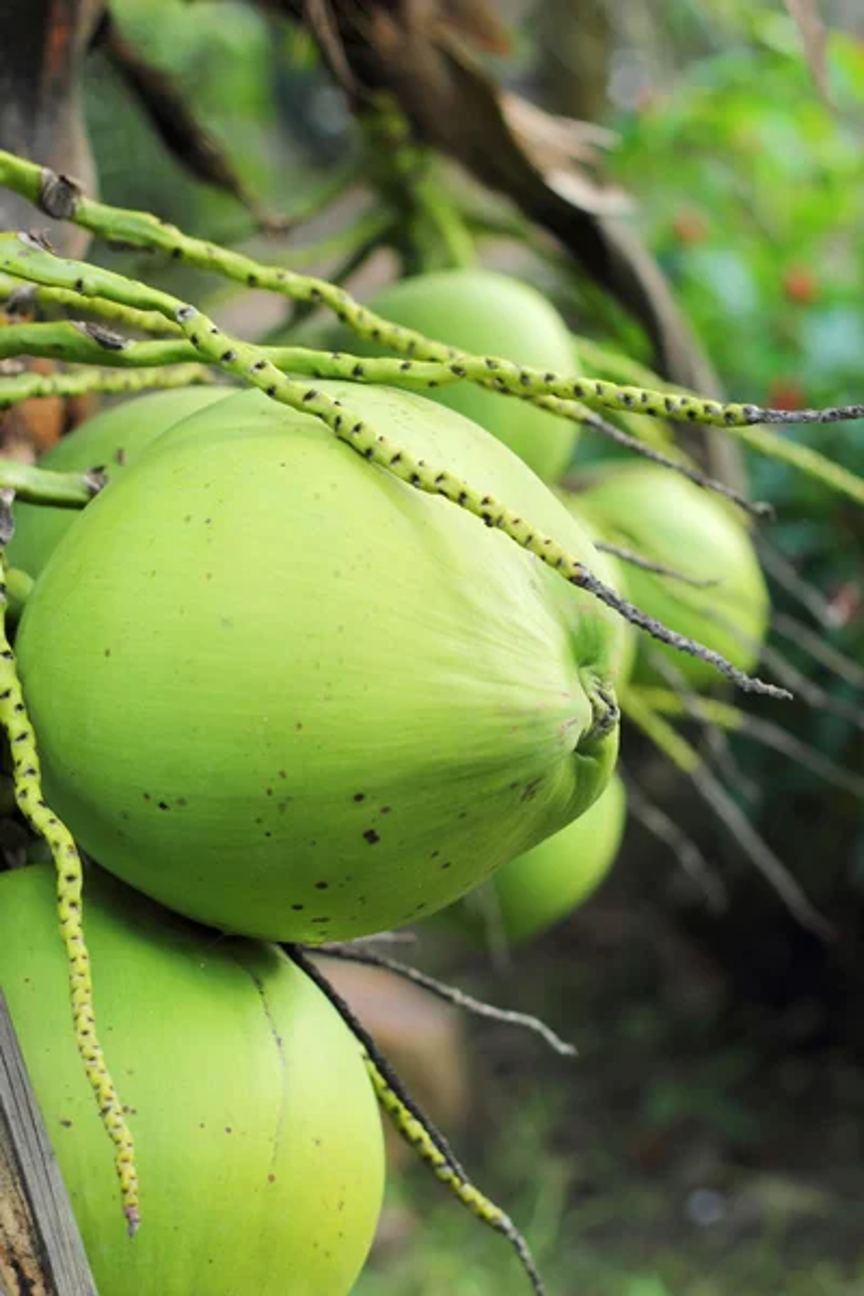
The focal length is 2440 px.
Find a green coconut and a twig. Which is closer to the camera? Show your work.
Green coconut: at (316, 672), depth ≈ 79.6 cm
Twig: at (450, 994), depth ≈ 97.9 cm
Depths: 79.6 < 97.9
Closer: green coconut
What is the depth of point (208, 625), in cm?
80.6
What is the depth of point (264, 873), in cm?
82.4
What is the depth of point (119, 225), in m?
0.912
